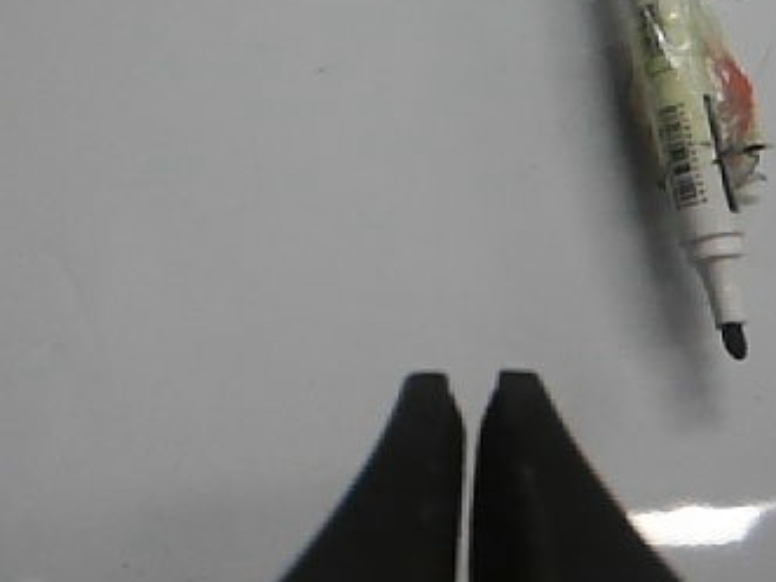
* **fingertips to the whiteboard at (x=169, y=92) along approach axis:** 179 mm.
* **the whiteboard sideways correction:** 73 mm left.
* **end effector lateral offset to the white marker:** 50 mm right.
